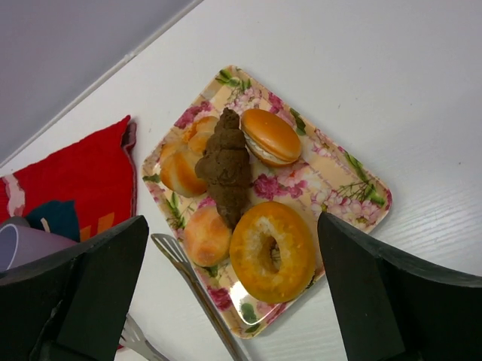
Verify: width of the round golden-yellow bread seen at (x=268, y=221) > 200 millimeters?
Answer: no
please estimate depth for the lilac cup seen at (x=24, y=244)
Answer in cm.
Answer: 40.1 centimeters
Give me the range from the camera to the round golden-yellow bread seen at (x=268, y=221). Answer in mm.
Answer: 294 millimeters
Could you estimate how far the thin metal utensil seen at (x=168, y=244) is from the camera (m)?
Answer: 0.403 meters
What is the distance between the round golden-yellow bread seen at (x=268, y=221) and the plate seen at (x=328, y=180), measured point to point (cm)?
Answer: 7.8 centimeters
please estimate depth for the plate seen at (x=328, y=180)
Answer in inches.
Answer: 12.2 inches
